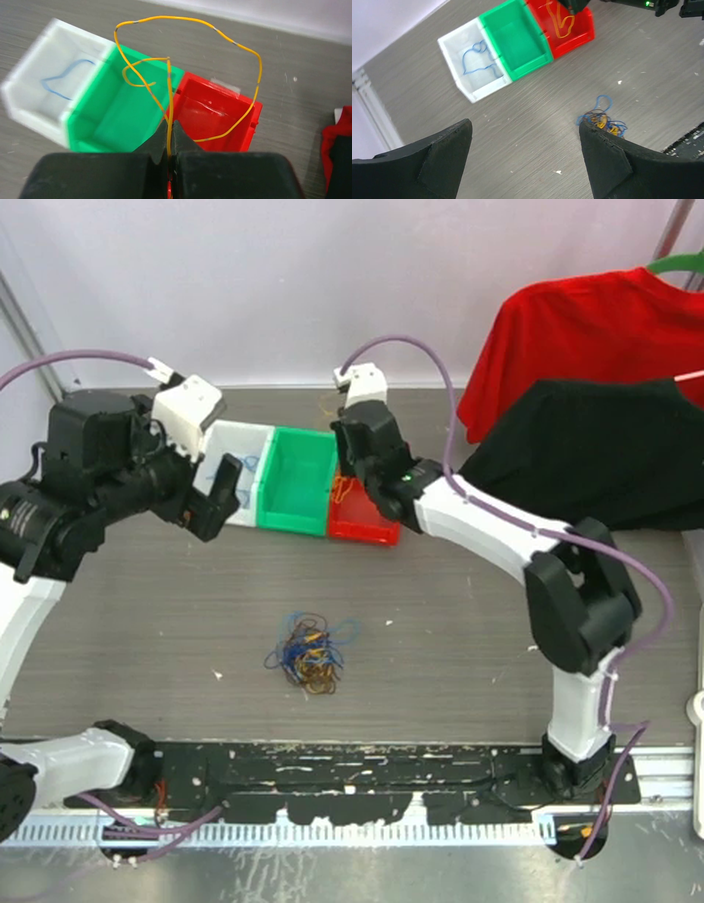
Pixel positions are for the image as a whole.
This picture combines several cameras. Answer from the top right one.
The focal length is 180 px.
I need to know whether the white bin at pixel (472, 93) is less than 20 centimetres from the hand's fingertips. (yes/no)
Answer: no
